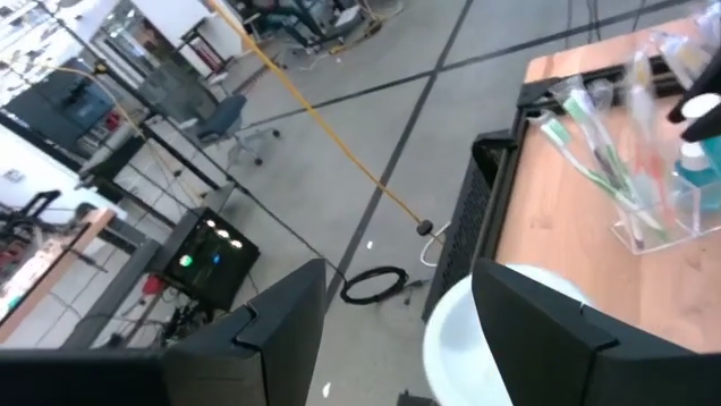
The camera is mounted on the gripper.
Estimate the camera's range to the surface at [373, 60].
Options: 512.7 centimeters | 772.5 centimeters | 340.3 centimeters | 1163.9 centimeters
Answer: 340.3 centimeters
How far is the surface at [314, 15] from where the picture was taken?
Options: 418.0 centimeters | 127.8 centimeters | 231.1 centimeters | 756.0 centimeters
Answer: 418.0 centimeters
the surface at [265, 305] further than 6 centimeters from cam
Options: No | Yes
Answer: Yes
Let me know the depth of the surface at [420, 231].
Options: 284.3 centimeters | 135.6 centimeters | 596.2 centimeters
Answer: 135.6 centimeters
